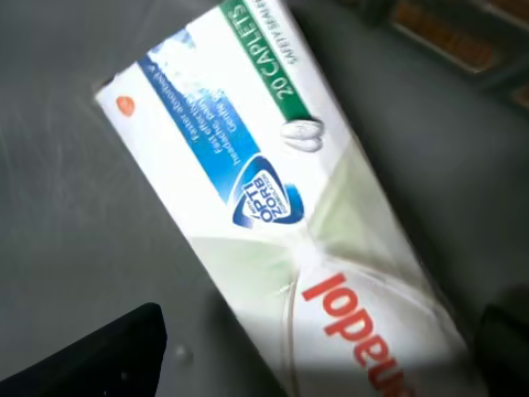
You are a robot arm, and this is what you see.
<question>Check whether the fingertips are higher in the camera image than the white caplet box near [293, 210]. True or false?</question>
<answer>False</answer>
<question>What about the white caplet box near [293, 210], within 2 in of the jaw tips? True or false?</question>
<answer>True</answer>
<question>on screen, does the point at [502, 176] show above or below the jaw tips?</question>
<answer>Above</answer>
